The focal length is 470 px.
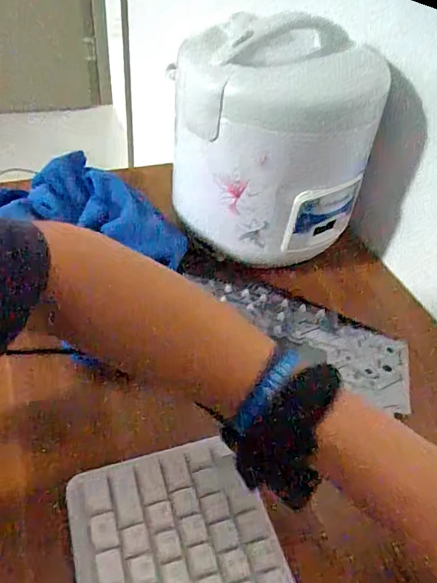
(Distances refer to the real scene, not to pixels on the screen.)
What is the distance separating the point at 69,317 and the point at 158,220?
0.227 metres

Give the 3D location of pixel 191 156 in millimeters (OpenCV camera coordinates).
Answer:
(-28, -137, 478)

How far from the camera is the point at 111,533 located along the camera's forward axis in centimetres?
30.7

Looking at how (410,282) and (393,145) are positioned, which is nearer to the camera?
(393,145)

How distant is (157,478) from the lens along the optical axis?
336 mm

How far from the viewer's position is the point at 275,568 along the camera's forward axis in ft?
0.991

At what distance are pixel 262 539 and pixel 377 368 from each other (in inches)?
7.65

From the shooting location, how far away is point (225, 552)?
1.004 feet

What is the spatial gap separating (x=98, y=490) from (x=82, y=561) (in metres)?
0.045

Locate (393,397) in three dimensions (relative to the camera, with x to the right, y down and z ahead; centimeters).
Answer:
(15.3, 9.2, 41.1)

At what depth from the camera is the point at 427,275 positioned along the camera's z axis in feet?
1.884

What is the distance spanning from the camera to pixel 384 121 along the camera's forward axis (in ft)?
1.515

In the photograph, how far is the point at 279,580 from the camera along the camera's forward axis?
0.975 feet

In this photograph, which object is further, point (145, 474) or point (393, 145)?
point (393, 145)

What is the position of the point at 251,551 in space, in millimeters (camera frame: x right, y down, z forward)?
(22, 170, 308)

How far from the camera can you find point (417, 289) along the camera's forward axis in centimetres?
58.0

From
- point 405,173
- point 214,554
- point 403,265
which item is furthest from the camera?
point 403,265

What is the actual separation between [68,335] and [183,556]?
0.163 m

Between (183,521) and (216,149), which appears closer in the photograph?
(183,521)

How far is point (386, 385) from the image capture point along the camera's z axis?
420mm

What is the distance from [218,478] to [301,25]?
0.404 meters

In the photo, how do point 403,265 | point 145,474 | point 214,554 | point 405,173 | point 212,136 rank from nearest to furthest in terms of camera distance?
point 214,554, point 145,474, point 212,136, point 405,173, point 403,265

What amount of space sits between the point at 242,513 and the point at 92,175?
373 mm
